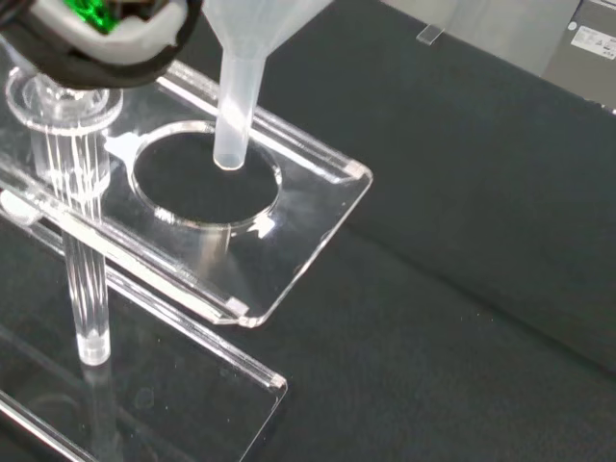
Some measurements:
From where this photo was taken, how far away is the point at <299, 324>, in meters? Somewhere near 0.375 meters.
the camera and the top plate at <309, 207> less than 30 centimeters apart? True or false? True.
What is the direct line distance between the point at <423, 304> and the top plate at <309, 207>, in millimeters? Straight line: 245 millimeters.
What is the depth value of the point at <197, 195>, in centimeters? It's about 17.6 centimeters away.
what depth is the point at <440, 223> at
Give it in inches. The depth is 18.3 inches.
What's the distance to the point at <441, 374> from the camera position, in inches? 14.8 inches.
